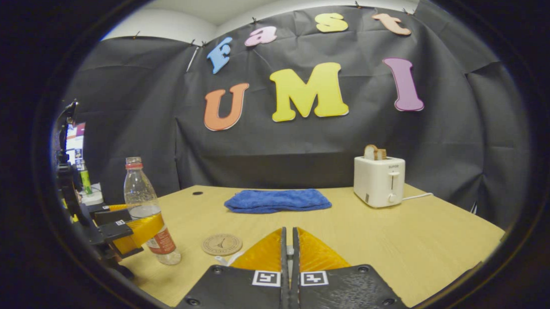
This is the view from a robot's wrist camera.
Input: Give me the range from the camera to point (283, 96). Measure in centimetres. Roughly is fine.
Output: 76
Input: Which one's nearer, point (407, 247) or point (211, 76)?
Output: point (407, 247)
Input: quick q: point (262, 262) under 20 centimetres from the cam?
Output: Yes.
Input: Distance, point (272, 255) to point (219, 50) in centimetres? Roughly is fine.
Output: 146
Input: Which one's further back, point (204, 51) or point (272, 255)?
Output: point (204, 51)
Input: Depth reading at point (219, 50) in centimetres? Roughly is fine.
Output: 99
